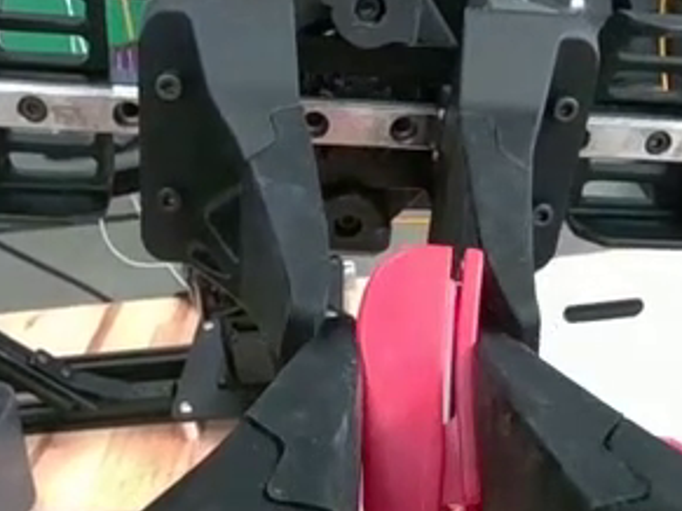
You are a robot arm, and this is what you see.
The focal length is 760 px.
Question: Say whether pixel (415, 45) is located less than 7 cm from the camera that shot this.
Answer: no

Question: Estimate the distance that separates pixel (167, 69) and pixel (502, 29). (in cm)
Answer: 6.8

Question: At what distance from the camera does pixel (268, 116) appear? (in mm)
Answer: 137

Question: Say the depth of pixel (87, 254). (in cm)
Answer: 270.5

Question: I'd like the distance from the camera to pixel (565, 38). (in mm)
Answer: 153

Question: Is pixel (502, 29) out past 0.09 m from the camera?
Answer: yes

